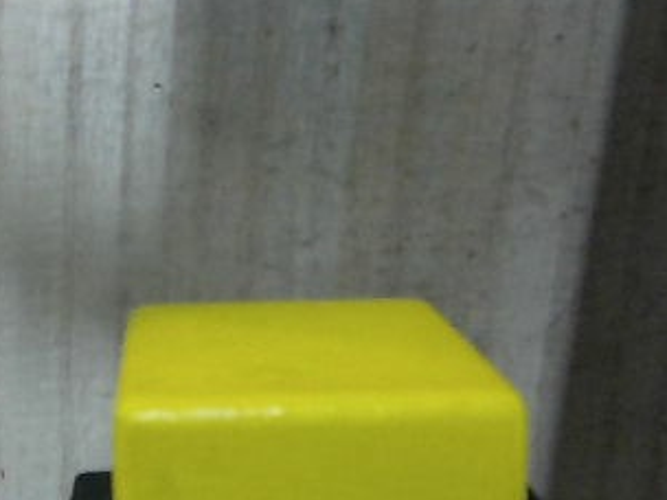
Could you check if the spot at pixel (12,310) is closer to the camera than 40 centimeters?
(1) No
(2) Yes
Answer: 2
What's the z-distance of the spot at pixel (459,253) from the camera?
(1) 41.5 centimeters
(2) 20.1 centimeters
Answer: 2
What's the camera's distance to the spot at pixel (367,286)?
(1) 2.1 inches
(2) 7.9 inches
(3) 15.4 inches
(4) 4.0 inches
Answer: 2
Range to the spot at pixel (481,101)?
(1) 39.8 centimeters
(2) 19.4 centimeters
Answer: 2
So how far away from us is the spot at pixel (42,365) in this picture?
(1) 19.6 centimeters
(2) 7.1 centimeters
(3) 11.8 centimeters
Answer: 1
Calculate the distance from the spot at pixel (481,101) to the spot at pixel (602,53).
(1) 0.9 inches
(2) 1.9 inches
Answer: 1
